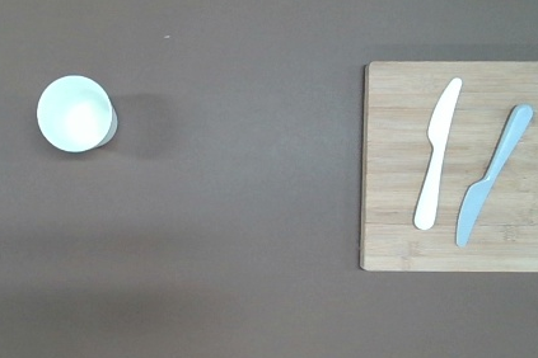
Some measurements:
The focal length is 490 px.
Measured from the camera, the cup is 21.7 inches away.
The cup is roughly 3.1 inches across.
The 3D distance between the wooden cutting board seen at <528, 230> and the cup seen at <76, 116> comes to 20.9 inches.
